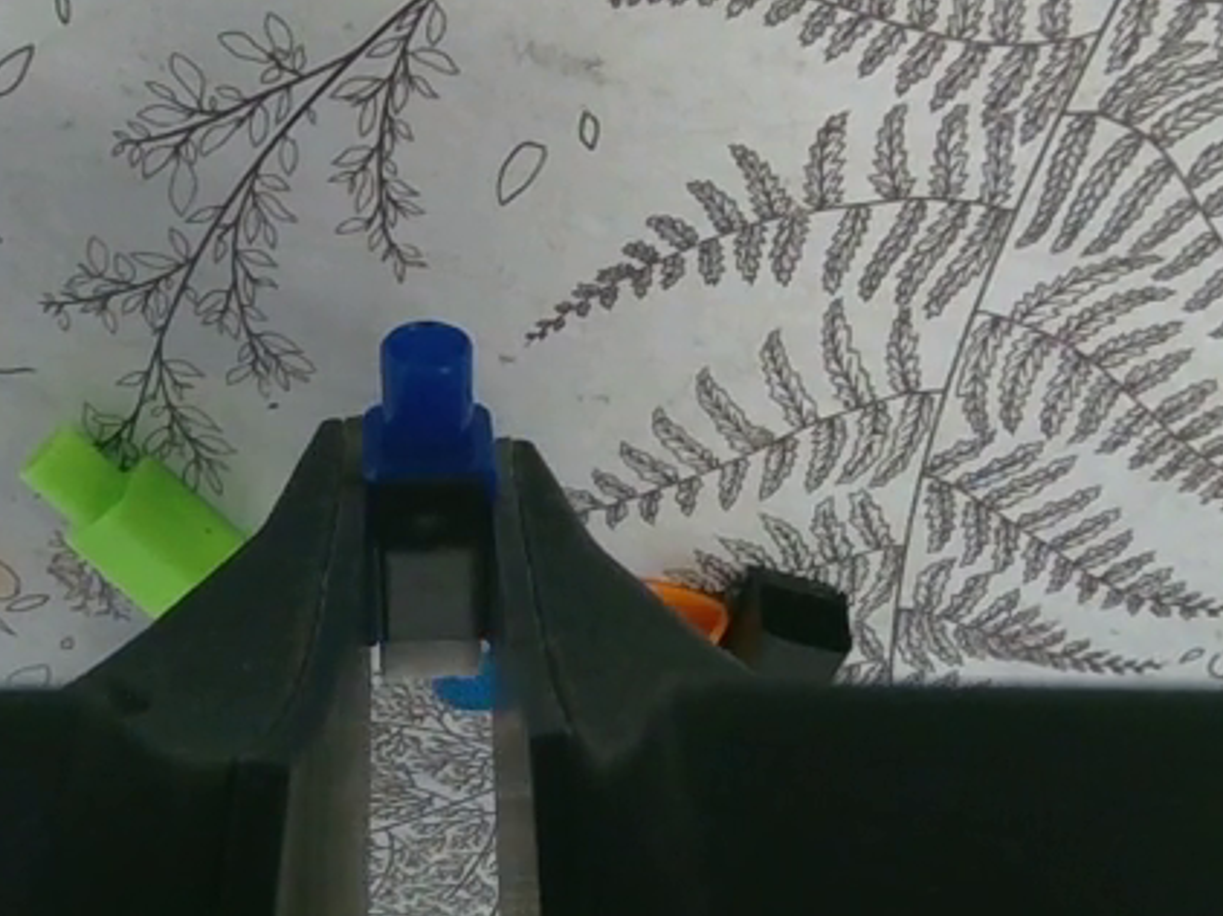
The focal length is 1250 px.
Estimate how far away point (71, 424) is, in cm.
16.9
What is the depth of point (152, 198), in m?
0.148
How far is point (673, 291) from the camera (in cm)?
14.5
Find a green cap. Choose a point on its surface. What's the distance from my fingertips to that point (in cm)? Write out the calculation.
Where the fingertips would meet: pixel (442, 452), depth: about 14.9 cm
Green cap: pixel (152, 534), depth: about 16.5 cm
Forward = object depth - fingertip depth = 16.5 - 14.9 = 1.6 cm
Right of the fingertips: about -3.9 cm
Down from the fingertips: about 1.3 cm
Total distance = sqrt(forward^2 + right^2 + down^2) = sqrt(1.6^2 + (-3.9)^2 + 1.3^2) = 4.4 cm
